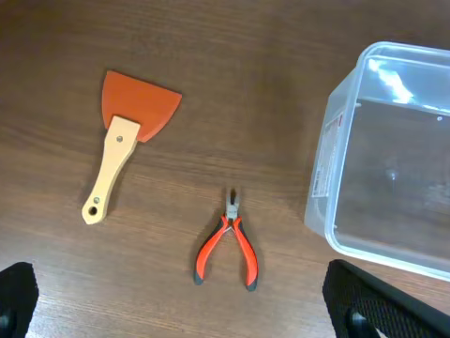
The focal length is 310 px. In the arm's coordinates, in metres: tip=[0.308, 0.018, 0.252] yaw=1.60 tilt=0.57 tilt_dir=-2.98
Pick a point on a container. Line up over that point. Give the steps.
Container: pixel (395, 200)
Spot straight below the gripper: (200, 224)
Error right in the picture ≈ 0.220 m
Error up in the picture ≈ 0.030 m
Picture right, in the arm's axes = (cos(yaw), sin(yaw)) = (cos(1.60), sin(1.60)) = (-0.029, 1.000)
Picture up, in the arm's axes = (-sin(yaw), cos(yaw)) = (-1.000, -0.029)
Move = error right × picture right + error up × picture up = 0.220 × (-0.029, 1.000) + 0.030 × (-1.000, -0.029) = (-0.036, 0.219) m
Target = tip + move = (0.308, 0.018) + (-0.036, 0.219) = (0.272, 0.237) m
Length of the move = √((-0.036)² + 0.219²) = 0.222 m
Lined up already (within 0.02 m)? 0.222 ≥ 0.02, so no
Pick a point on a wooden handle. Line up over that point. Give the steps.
Wooden handle: pixel (120, 139)
Spot straight below the gripper: (200, 224)
Error right in the picture ≈ -0.094 m
Error up in the picture ≈ 0.098 m
Picture right, in the arm's axes = (cos(yaw), sin(yaw)) = (cos(1.60), sin(1.60)) = (-0.029, 1.000)
Picture up, in the arm's axes = (-sin(yaw), cos(yaw)) = (-1.000, -0.029)
Move = error right × picture right + error up × picture up = -0.094 × (-0.029, 1.000) + 0.098 × (-1.000, -0.029) = (-0.095, -0.097) m
Target = tip + move = (0.308, 0.018) + (-0.095, -0.097) = (0.213, -0.079) m
Length of the move = √((-0.095)² + (-0.097)²) = 0.136 m
Lined up already (within 0.02 m)? 0.136 ≥ 0.02, so no
